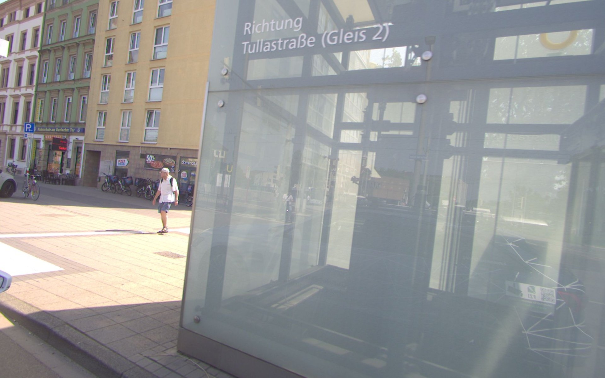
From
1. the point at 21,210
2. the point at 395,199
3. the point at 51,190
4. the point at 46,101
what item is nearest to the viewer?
the point at 395,199

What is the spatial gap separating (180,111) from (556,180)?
20522 millimetres

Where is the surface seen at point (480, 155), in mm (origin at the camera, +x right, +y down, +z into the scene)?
(973, -223, 1717)

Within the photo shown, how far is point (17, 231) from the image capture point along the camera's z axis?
22.0ft

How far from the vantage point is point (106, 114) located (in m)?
23.0

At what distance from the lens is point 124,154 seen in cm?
2201

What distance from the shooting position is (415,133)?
6.11ft

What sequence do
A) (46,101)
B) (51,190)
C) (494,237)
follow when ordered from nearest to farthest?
(494,237) → (51,190) → (46,101)

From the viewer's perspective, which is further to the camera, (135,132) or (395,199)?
(135,132)

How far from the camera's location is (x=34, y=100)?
2864 centimetres

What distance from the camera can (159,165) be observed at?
2009 centimetres

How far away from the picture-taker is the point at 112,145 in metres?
22.7

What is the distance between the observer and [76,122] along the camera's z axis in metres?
25.2

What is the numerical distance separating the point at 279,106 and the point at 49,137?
32.9 meters

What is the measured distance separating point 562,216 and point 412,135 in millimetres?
843

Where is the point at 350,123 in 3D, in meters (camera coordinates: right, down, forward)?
(0.31, -0.46, 2.03)

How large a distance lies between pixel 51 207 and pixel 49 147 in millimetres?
20609

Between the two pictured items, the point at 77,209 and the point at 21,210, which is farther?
the point at 77,209

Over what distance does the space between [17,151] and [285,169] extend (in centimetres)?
3928

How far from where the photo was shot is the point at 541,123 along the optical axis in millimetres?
1592

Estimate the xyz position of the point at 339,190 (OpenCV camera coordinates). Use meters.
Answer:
(0.23, -0.05, 2.05)

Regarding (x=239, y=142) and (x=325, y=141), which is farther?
(x=239, y=142)

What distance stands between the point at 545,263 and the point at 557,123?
2.22 ft
